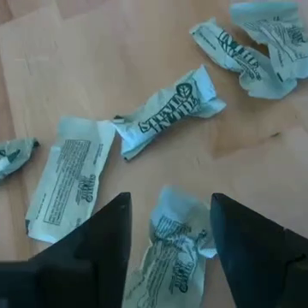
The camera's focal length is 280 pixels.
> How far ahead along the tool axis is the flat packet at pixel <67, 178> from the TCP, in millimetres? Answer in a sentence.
Moving straight along its axis, the tool tip reaches the level of the flat packet at pixel <67, 178> after 22 millimetres.
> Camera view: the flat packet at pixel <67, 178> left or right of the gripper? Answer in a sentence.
To line up with the flat packet at pixel <67, 178>, the gripper must shift left.
